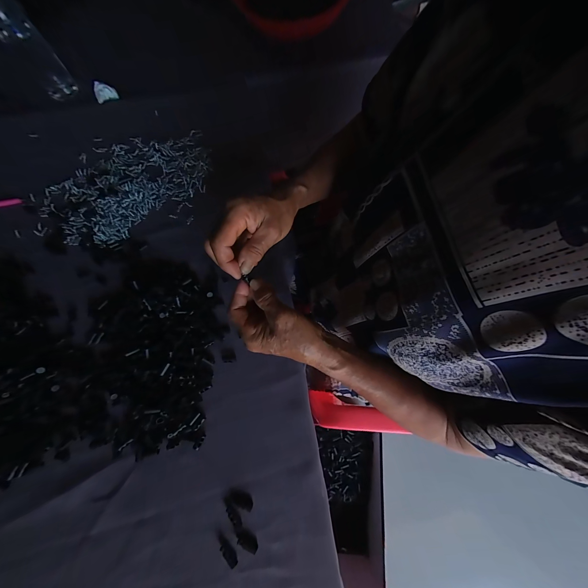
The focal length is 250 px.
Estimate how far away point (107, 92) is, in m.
0.462
